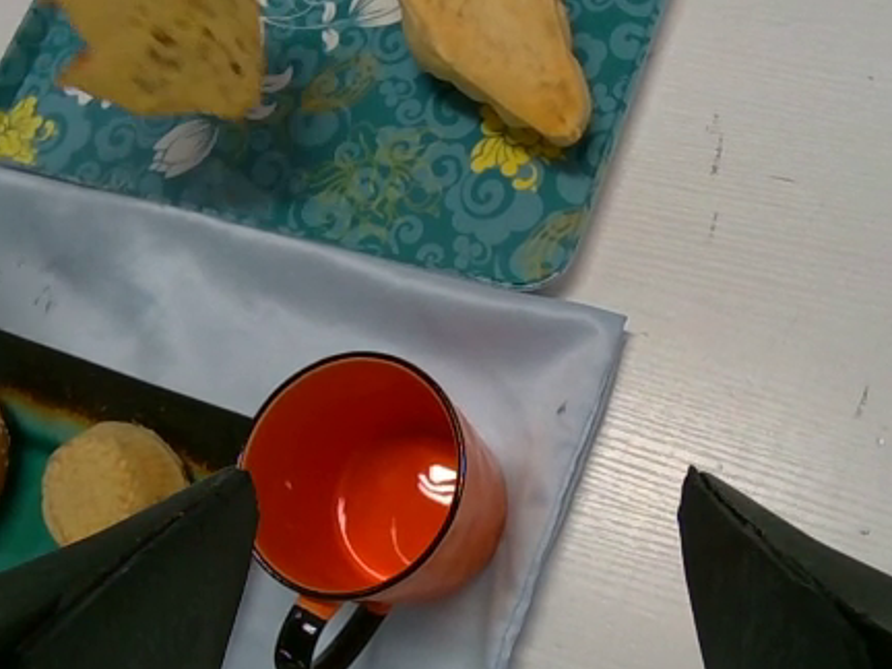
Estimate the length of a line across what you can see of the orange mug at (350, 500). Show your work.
Physical size ≈ 8.8 cm
Edge pixels: (263, 565), (463, 418)
Apparent size = √((463 − 263)² + (565 − 418)²) = 248 px
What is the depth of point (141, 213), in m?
0.43
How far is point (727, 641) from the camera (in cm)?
12.0
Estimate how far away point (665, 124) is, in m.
0.39
